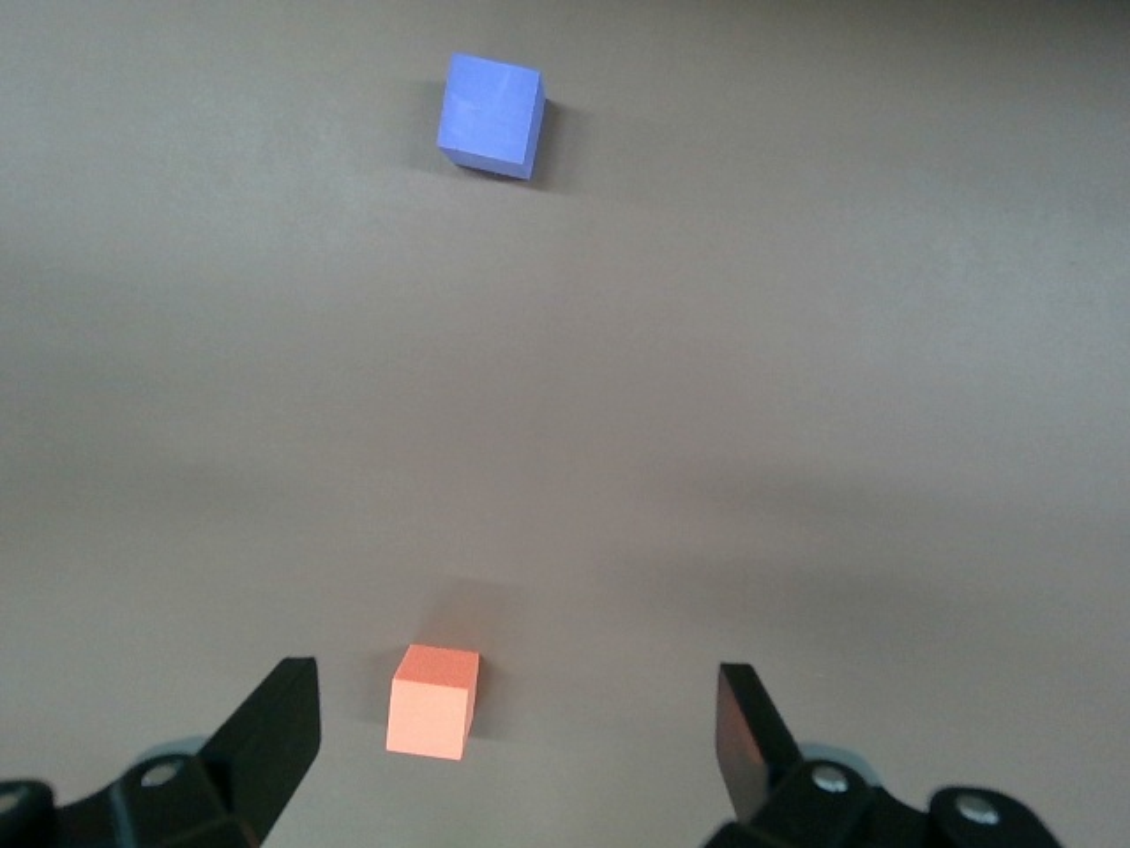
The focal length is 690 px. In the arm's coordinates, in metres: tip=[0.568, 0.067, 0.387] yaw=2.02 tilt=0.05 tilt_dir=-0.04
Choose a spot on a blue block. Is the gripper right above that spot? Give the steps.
Blue block: pixel (491, 98)
Where the gripper would land: (561, 424)
Offset right in the image ~ -0.041 m
Offset up in the image ~ 0.228 m
Image right, in the arm's axes = (cos(yaw), sin(yaw)) = (cos(2.02), sin(2.02)) = (-0.434, 0.901)
Image up, in the arm's axes = (-sin(yaw), cos(yaw)) = (-0.901, -0.434)
Move = offset right * image right + offset up * image up = -0.041 * (-0.434, 0.901) + 0.228 * (-0.901, -0.434) = (-0.188, -0.136) m
New position = tip + move = (0.568, 0.067) + (-0.188, -0.136) = (0.380, -0.069) m
Distance to move = sqrt((-0.188)**2 + (-0.136)**2) = 0.232 m
Lined up (within 0.02 m)? 0.232 >= 0.02, so no
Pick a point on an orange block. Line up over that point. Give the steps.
Orange block: pixel (433, 681)
Where the gripper would land: (561, 424)
Offset right in the image ~ -0.103 m
Offset up in the image ~ -0.195 m
Image right, in the arm's axes = (cos(yaw), sin(yaw)) = (cos(2.02), sin(2.02)) = (-0.434, 0.901)
Image up, in the arm's axes = (-sin(yaw), cos(yaw)) = (-0.901, -0.434)
Move = offset right * image right + offset up * image up = -0.103 * (-0.434, 0.901) + (-0.195) * (-0.901, -0.434) = (0.220, -0.008) m
New position = tip + move = (0.568, 0.067) + (0.220, -0.008) = (0.788, 0.059) m
Distance to move = sqrt(0.220**2 + (-0.008)**2) = 0.220 m
Lined up before moving (within 0.02 m)? 0.220 >= 0.02, so no
